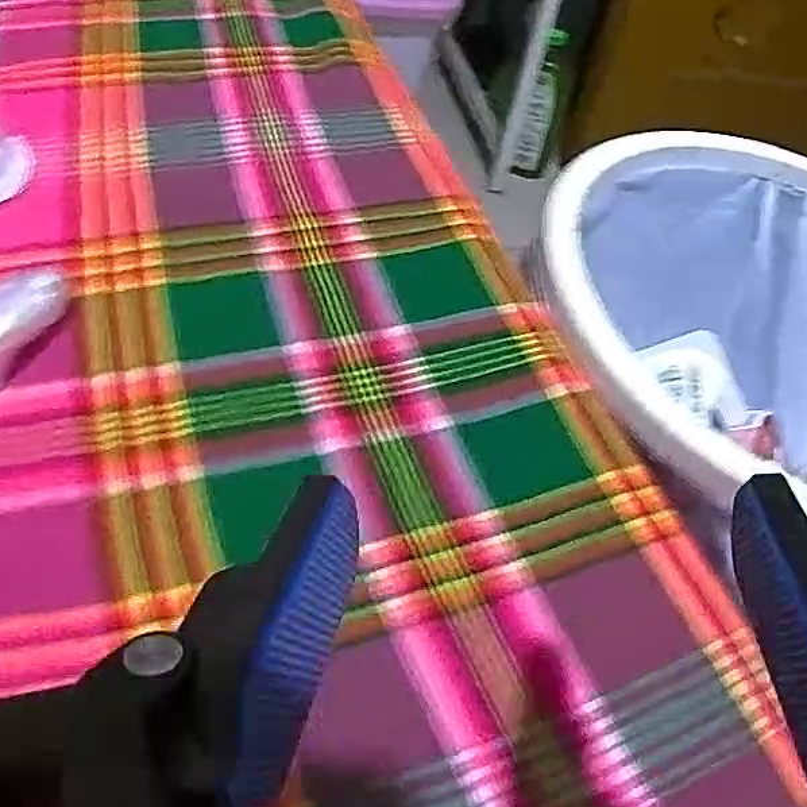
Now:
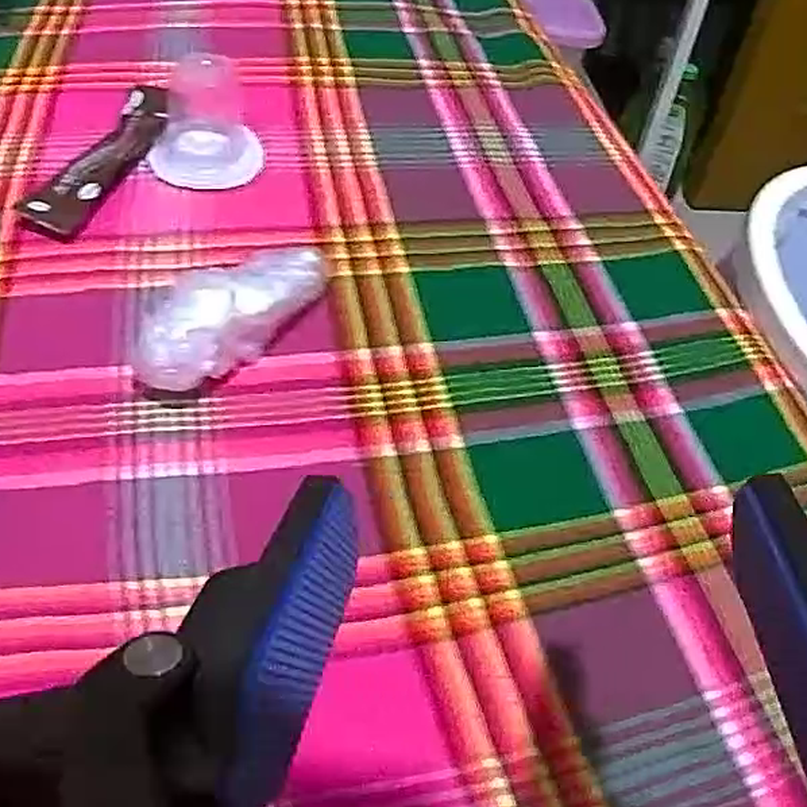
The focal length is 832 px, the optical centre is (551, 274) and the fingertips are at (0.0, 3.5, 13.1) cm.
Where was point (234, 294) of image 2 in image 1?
out of view
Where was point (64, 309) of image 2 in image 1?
out of view
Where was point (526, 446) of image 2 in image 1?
[267, 475]
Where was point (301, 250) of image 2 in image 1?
[49, 270]
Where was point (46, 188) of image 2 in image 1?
out of view
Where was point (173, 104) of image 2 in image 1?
out of view
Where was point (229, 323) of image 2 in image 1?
out of view
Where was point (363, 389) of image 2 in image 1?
[102, 419]
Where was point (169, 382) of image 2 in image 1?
out of view
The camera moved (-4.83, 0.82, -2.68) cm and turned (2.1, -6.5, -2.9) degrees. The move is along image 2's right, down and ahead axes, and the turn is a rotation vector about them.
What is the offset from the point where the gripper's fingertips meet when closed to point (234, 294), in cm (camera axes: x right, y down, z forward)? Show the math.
In image 1: out of view, so can't triangulate
Depth by eye: about 22.8 cm
Right of the camera: about -9.2 cm
Down from the camera: about 0.6 cm
From the fingertips = (right, down, depth) - fingertips = (-9.2, 0.6, 22.8) - (0.0, 3.5, 13.1) = (-9.2, -2.9, 9.7) cm
Between the fingers? no
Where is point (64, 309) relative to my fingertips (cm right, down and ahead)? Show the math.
In image 1: out of view, so can't triangulate
Depth by eye: about 23.3 cm
Right of the camera: about -15.6 cm
Down from the camera: about 1.1 cm
From the fingertips = (right, down, depth) - fingertips = (-15.6, 1.1, 23.3) - (0.0, 3.5, 13.1) = (-15.6, -2.4, 10.2) cm
Between the fingers? no
